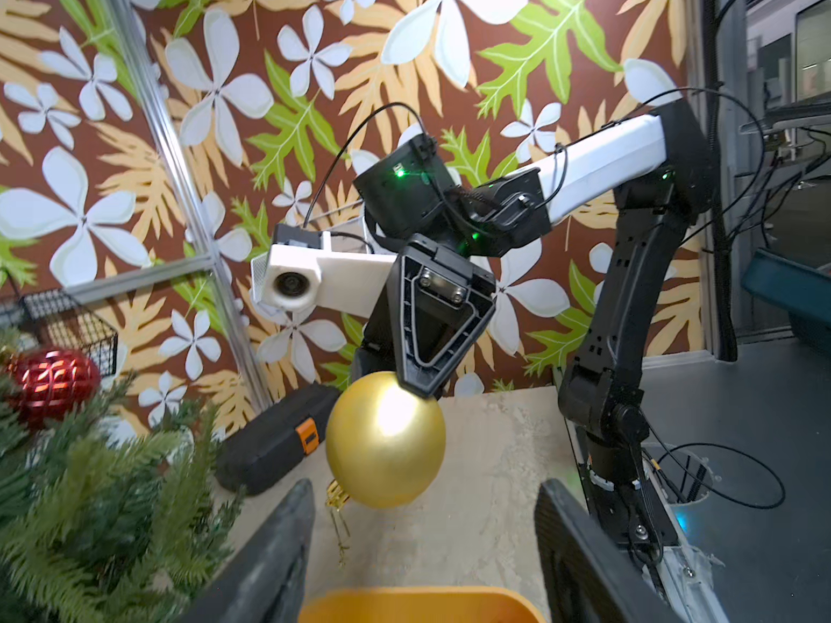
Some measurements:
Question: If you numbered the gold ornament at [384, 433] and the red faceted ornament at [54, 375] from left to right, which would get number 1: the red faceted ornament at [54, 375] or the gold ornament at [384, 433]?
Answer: The red faceted ornament

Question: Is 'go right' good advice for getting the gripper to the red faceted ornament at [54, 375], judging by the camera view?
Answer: No

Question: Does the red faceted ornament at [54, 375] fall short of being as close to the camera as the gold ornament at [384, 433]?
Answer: Yes

